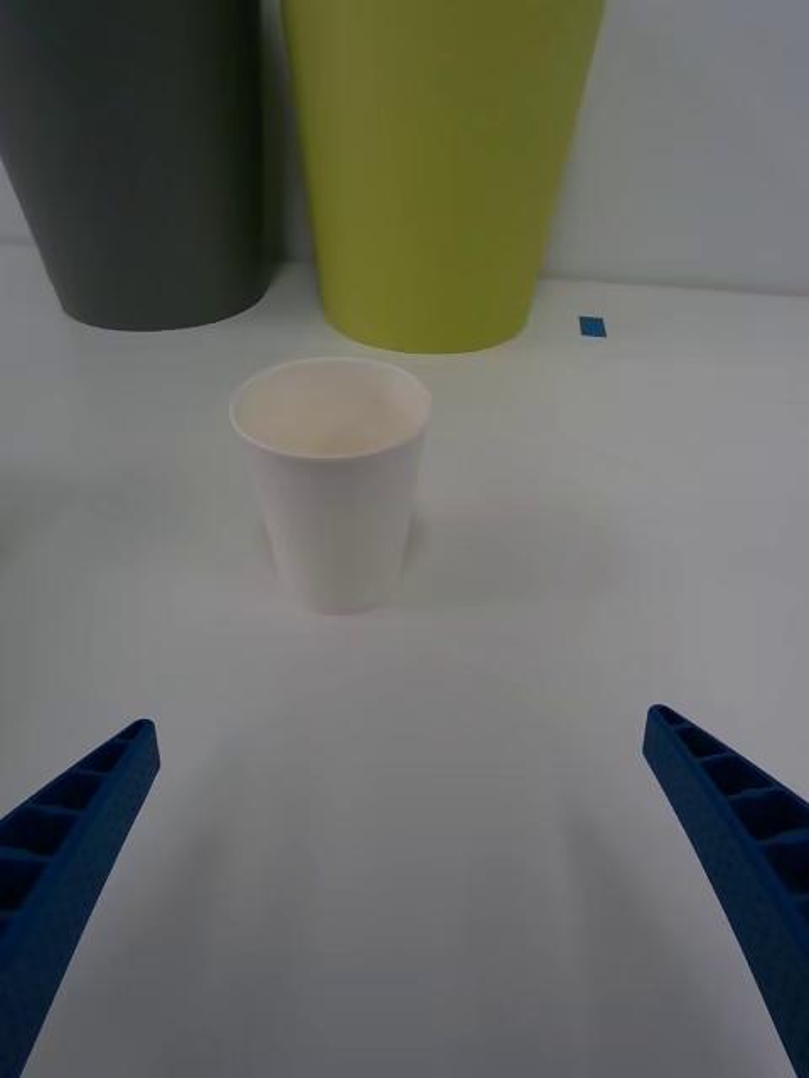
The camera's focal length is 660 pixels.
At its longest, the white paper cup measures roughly 9.8 cm.
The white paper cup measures 5.8 cm across.
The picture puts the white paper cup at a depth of 20.9 cm.
